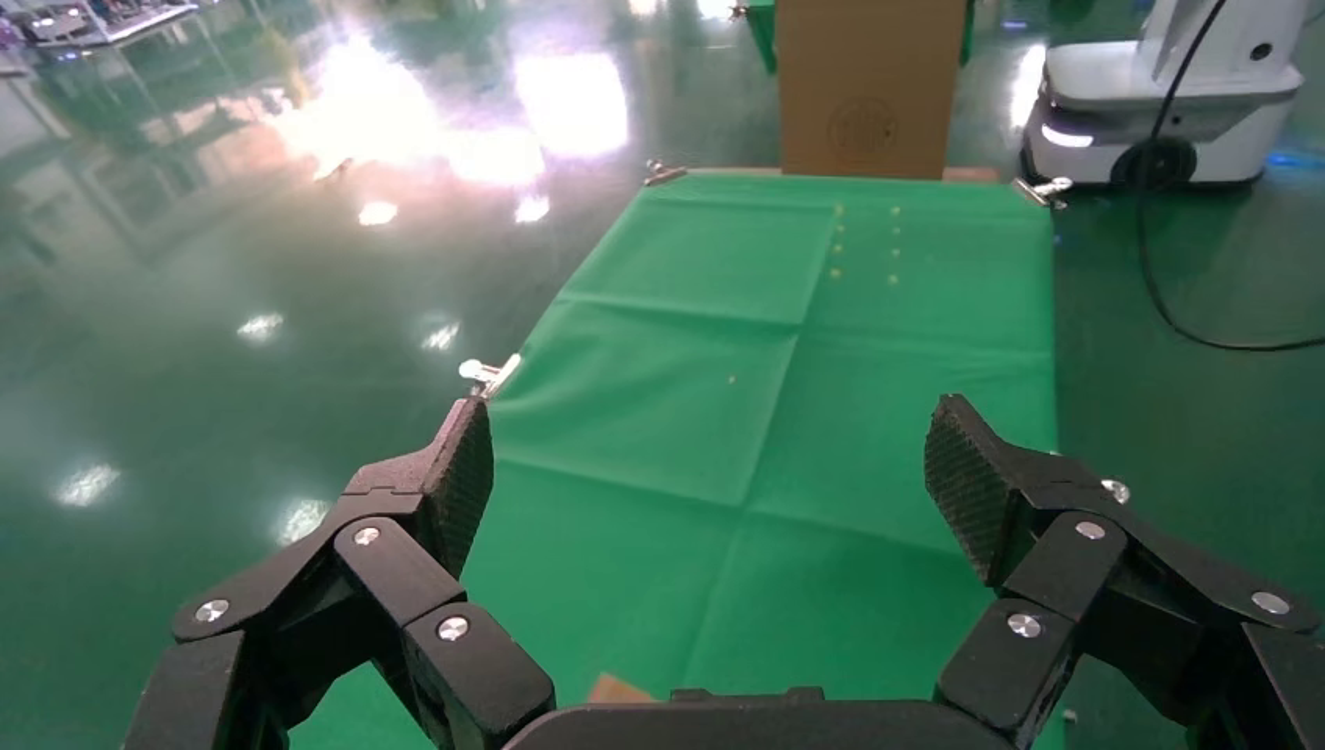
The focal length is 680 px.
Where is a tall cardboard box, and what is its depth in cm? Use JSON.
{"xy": [871, 88], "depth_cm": 137.1}
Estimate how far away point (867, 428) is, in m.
0.64
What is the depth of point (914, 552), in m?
0.55
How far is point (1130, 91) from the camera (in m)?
1.70
